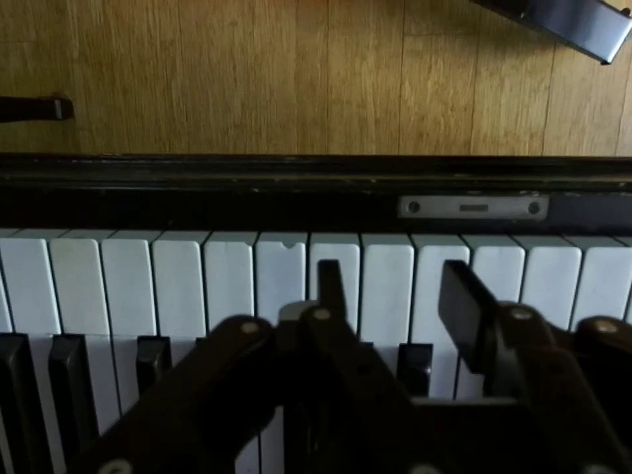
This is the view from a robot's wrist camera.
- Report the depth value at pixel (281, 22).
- 88.0 cm
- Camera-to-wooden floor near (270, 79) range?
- 90.4 cm
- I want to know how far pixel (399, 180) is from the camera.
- 23.3 cm
